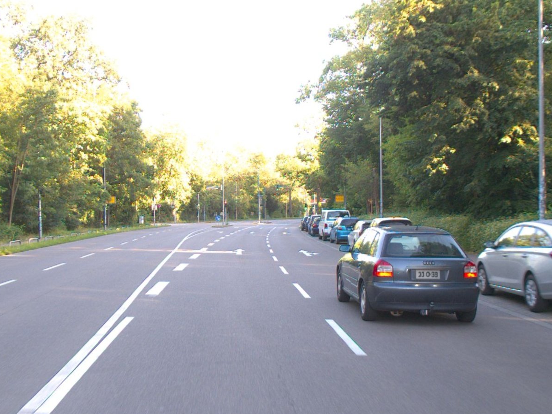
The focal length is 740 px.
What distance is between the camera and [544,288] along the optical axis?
12.5 meters

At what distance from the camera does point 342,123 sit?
240 ft

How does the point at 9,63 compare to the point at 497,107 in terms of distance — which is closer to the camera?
the point at 497,107

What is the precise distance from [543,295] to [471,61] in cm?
1634

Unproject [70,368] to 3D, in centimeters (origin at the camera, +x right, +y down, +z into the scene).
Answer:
(-203, 151, 723)

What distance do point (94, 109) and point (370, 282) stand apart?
60.0m

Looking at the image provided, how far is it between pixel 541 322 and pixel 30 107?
41.2 meters

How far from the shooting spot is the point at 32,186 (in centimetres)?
4449

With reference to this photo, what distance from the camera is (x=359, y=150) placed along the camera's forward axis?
240 feet

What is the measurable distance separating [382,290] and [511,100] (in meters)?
21.8

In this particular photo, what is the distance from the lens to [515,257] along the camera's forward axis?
13.6 meters

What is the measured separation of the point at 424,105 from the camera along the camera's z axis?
31195mm

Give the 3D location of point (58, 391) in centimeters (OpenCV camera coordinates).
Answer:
(-184, 149, 621)

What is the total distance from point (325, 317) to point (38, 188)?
36942mm

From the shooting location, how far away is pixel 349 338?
9.46 metres

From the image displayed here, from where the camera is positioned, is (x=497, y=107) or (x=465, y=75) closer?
(x=497, y=107)

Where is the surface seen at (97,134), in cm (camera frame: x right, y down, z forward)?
(-1733, -669, 7144)

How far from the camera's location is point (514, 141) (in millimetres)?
30913

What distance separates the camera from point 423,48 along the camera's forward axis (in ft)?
98.6

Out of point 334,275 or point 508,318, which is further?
point 334,275

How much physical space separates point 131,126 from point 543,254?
69.9m

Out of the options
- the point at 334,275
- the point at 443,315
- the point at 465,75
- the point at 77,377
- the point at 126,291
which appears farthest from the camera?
the point at 465,75

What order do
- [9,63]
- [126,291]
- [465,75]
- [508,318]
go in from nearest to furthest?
1. [508,318]
2. [126,291]
3. [465,75]
4. [9,63]
